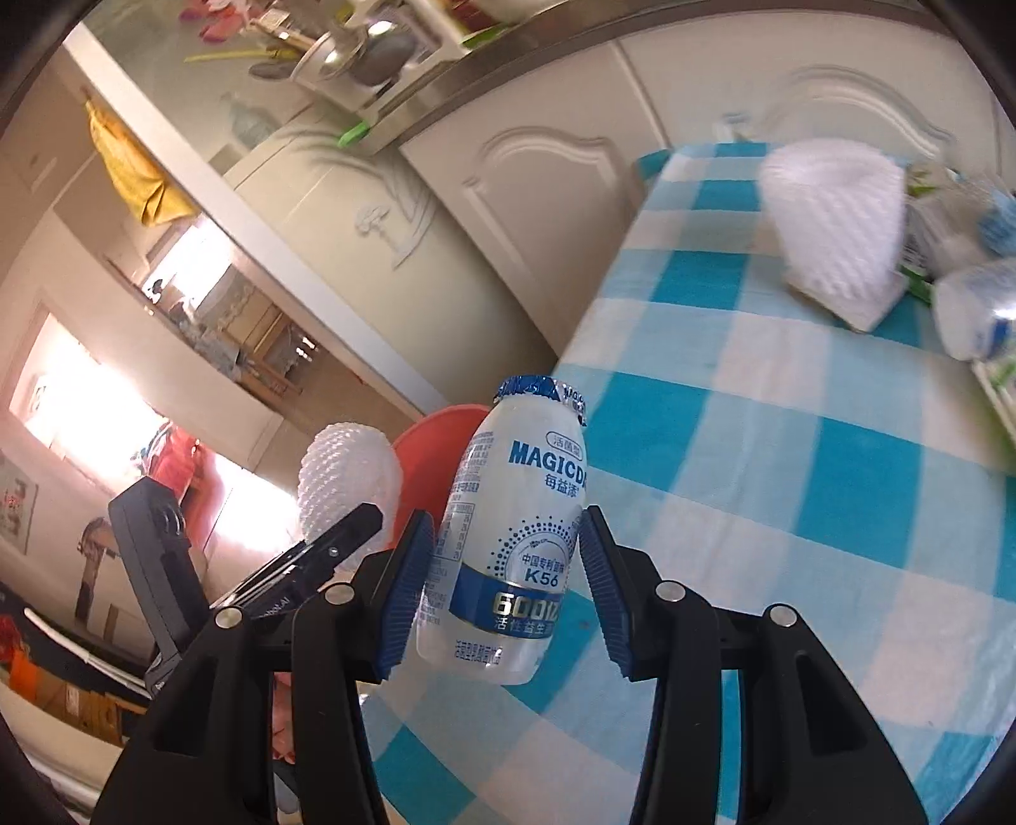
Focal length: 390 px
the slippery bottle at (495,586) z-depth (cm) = 9.5
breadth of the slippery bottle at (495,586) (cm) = 3.8
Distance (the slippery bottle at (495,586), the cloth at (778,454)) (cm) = 12.9
